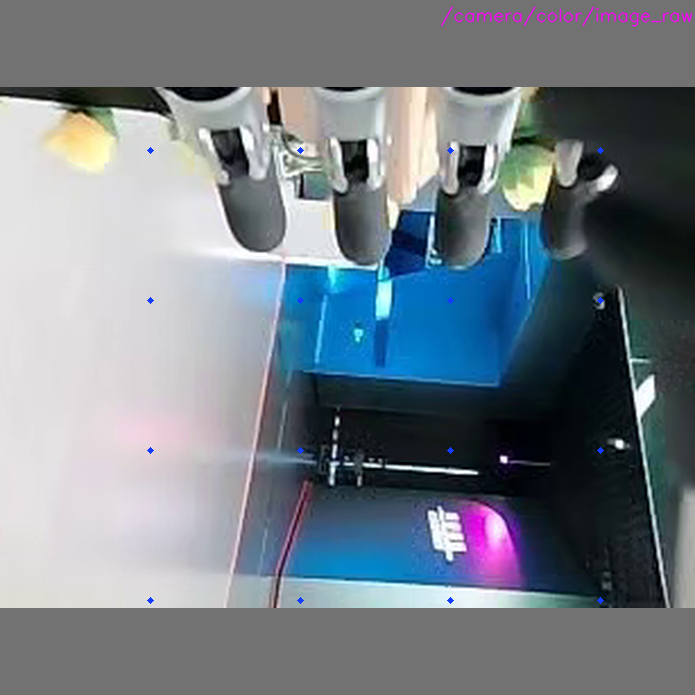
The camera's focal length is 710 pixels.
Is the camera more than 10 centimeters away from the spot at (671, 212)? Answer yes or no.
No
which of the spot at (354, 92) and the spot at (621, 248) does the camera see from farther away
spot at (354, 92)
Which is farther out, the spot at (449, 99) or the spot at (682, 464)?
spot at (449, 99)
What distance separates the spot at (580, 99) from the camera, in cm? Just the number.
6.5
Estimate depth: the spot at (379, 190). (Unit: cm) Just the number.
17.1
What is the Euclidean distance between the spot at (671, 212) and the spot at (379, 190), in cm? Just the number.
11.1
